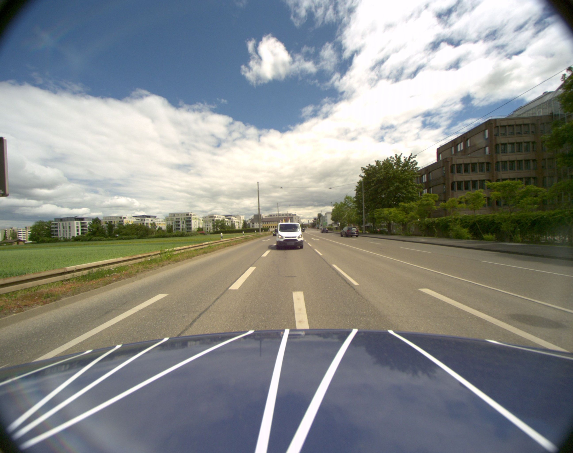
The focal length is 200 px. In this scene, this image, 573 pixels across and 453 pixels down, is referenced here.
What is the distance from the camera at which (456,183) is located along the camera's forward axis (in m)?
35.0

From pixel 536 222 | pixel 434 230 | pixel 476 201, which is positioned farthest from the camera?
pixel 434 230

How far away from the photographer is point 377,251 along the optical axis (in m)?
13.3

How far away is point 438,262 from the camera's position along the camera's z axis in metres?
8.88

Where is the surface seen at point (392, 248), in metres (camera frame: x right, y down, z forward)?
(7.57, 1.46, 14.56)

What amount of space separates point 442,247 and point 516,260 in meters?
5.40

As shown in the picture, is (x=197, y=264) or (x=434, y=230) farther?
(x=434, y=230)

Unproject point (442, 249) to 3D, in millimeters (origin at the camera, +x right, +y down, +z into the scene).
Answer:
(10645, 1399, 13825)

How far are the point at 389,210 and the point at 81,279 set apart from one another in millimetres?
34387

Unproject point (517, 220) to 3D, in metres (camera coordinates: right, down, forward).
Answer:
(17.08, -0.61, 14.93)

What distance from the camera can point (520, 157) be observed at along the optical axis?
3419 centimetres

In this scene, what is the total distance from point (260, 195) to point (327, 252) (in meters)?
27.1

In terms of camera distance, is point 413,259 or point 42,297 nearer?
point 42,297

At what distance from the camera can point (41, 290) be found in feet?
15.0

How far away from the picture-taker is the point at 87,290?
510cm

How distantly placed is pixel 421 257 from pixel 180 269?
11914 millimetres

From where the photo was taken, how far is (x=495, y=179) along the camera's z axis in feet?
113

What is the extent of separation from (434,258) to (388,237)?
1560 cm

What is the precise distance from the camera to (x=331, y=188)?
37850 millimetres

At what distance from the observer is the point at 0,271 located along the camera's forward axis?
49.1 feet

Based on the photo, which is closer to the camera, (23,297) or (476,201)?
(23,297)

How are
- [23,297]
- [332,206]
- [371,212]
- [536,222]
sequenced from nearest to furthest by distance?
1. [23,297]
2. [536,222]
3. [371,212]
4. [332,206]

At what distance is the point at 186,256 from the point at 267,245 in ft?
31.3
